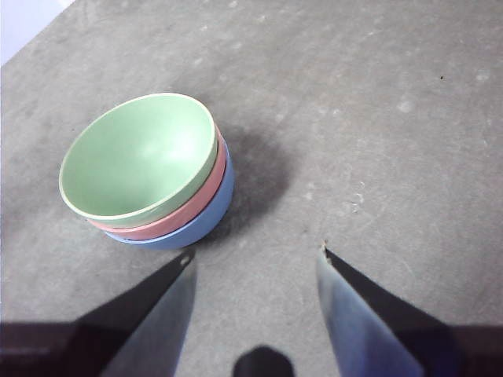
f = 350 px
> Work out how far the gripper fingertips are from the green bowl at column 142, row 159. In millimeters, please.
Around 306 mm
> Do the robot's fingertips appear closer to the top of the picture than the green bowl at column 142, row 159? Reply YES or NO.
NO
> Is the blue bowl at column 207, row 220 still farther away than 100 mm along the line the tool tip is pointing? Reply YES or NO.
YES
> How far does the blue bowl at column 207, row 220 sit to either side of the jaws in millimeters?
Left: 46 mm
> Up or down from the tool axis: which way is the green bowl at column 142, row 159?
Down
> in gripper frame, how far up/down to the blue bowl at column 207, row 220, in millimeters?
Down: 73 mm
